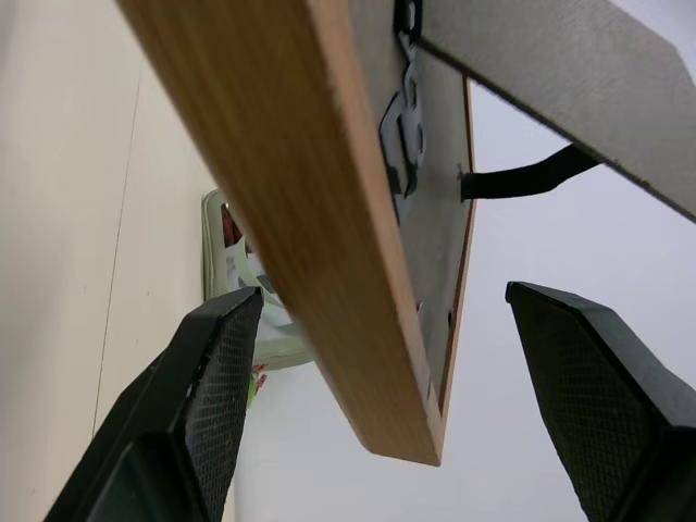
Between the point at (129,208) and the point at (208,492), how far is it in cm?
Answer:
roughly 31.7 centimeters
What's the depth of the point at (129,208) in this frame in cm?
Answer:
roughly 33.6 centimeters
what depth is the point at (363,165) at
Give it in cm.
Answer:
roughly 6.5 centimeters
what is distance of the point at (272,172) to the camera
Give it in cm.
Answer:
roughly 6.6 centimeters
